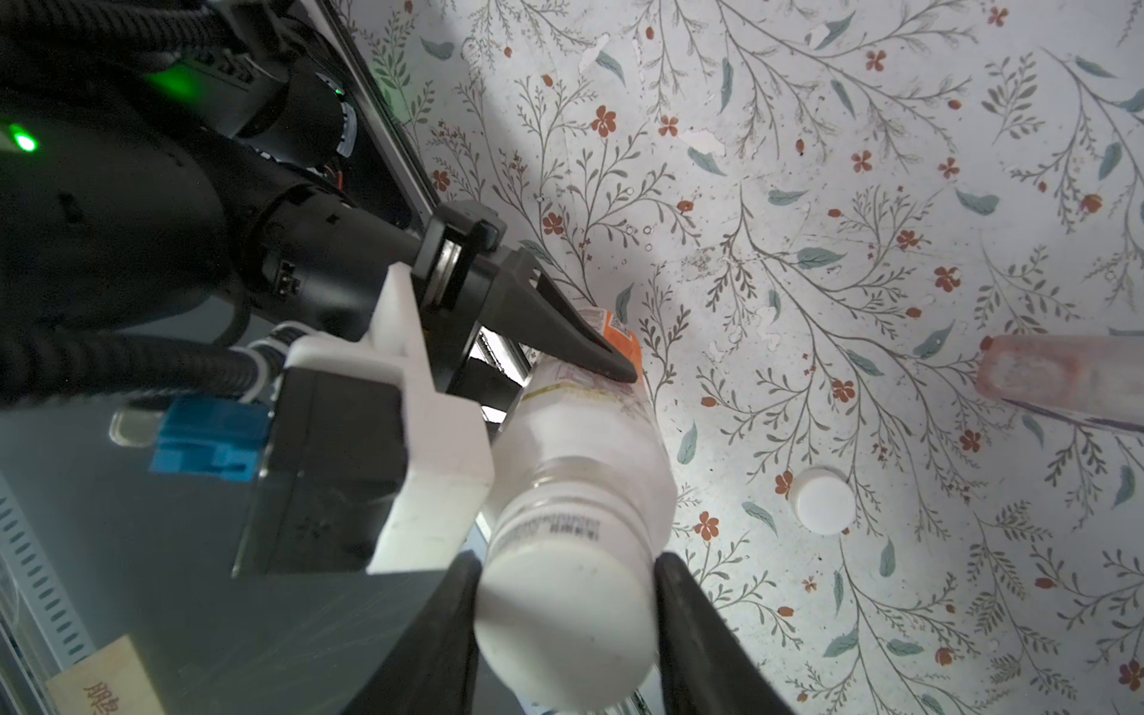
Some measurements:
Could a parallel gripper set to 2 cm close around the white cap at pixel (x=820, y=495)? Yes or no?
no
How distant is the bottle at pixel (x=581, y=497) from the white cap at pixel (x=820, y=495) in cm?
about 25.9 cm
